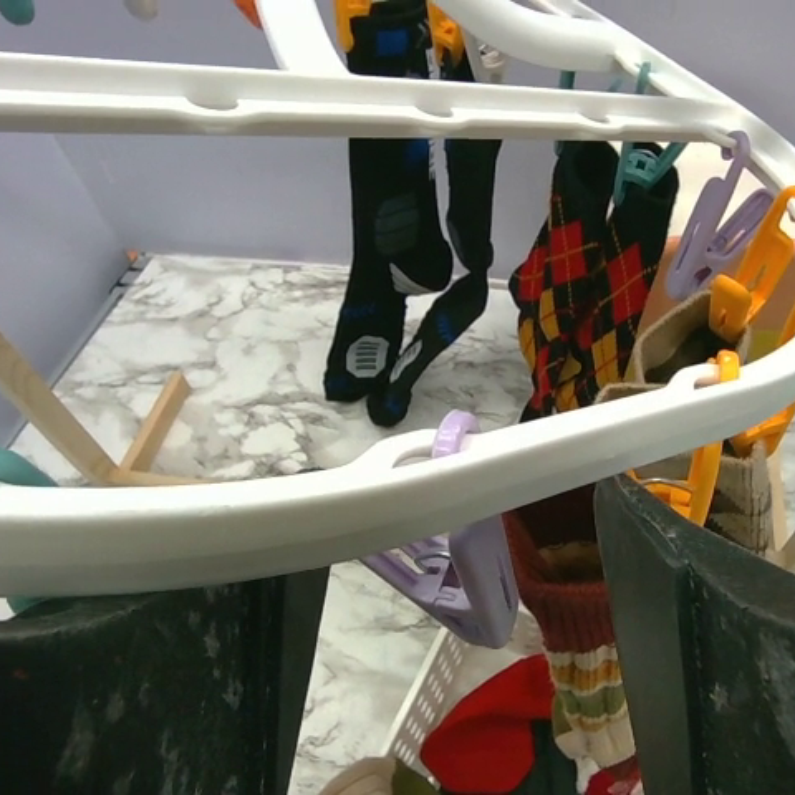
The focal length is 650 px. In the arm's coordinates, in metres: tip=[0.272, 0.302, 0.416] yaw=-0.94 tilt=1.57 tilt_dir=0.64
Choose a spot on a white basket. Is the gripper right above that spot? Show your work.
White basket: pixel (457, 666)
Going straight down, the gripper lands: below the picture
Error right in the picture ≈ -0.041 m
Error up in the picture ≈ 0.081 m
Picture right, in the arm's axes = (cos(yaw), sin(yaw)) = (cos(-0.94), sin(-0.94)) = (0.590, -0.808)
Picture up, in the arm's axes = (-sin(yaw), cos(yaw)) = (0.808, 0.590)
Move = error right × picture right + error up × picture up = -0.041 × (0.590, -0.808) + 0.081 × (0.808, 0.590) = (0.041, 0.081) m
Target = tip + move = (0.272, 0.302) + (0.041, 0.081) = (0.313, 0.383) m
Length of the move = √(0.041² + 0.081²) = 0.091 m
Lined up (within 0.02 m)? 0.091 ≥ 0.02, so no
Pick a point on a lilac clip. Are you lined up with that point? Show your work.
Lilac clip: pixel (461, 578)
Going straight down, the gripper lands: below the picture
Error right in the picture ≈ 0.001 m
Error up in the picture ≈ -0.027 m, ignoring height (the point only appears above the landing spot because of the viewpoint)
Picture right, in the arm's axes = (cos(yaw), sin(yaw)) = (cos(-0.94), sin(-0.94)) = (0.590, -0.808)
Picture up, in the arm's axes = (-sin(yaw), cos(yaw)) = (0.808, 0.590)
Move = error right × picture right + error up × picture up = 0.001 × (0.590, -0.808) + (-0.027) × (0.808, 0.590) = (-0.021, -0.017) m
Target = tip + move = (0.272, 0.302) + (-0.021, -0.017) = (0.251, 0.285) m
Length of the move = √((-0.021)² + (-0.017)²) = 0.027 m
Lined up (within 0.02 m)? 0.027 ≥ 0.02, so no
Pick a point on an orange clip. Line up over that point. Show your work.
Orange clip: pixel (737, 298)
Going straight down, the gripper lands: below the picture
Error right in the picture ≈ 0.096 m
Error up in the picture ≈ 0.103 m
Picture right, in the arm's axes = (cos(yaw), sin(yaw)) = (cos(-0.94), sin(-0.94)) = (0.590, -0.808)
Picture up, in the arm's axes = (-sin(yaw), cos(yaw)) = (0.808, 0.590)
Move = error right × picture right + error up × picture up = 0.096 × (0.590, -0.808) + 0.103 × (0.808, 0.590) = (0.140, -0.017) m
Target = tip + move = (0.272, 0.302) + (0.140, -0.017) = (0.412, 0.285) m
Length of the move = √(0.140² + (-0.017)²) = 0.141 m
Lined up already (within 0.02 m)? 0.141 ≥ 0.02, so no
